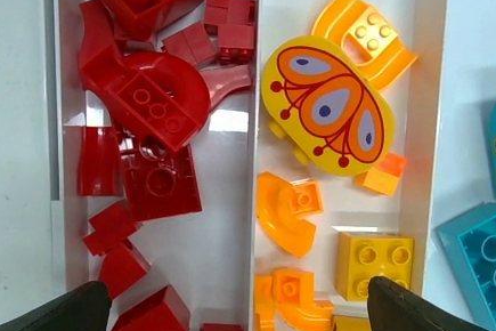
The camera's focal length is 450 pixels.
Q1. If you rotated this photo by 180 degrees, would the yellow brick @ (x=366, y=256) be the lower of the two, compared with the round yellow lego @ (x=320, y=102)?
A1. no

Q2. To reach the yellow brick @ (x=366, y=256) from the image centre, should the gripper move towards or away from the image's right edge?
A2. towards

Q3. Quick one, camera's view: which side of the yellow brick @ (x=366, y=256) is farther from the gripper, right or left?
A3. right

